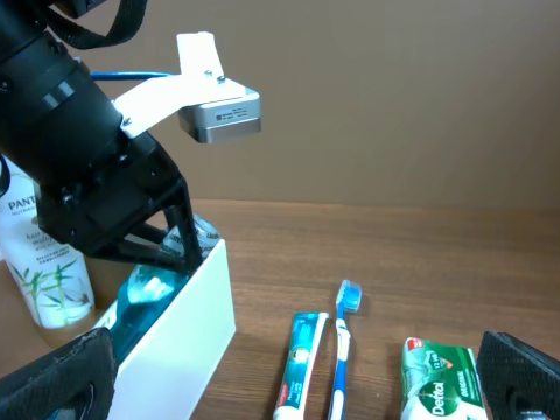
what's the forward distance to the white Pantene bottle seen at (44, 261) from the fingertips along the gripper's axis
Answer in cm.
19.1 cm
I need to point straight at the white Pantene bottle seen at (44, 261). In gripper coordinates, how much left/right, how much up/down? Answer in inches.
left by 8.6 in, then down by 3.9 in
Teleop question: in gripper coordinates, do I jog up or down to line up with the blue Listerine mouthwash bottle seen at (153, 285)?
down
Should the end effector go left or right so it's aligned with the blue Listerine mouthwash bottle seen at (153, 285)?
left
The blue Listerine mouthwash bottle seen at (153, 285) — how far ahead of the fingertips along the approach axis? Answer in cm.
13.6 cm
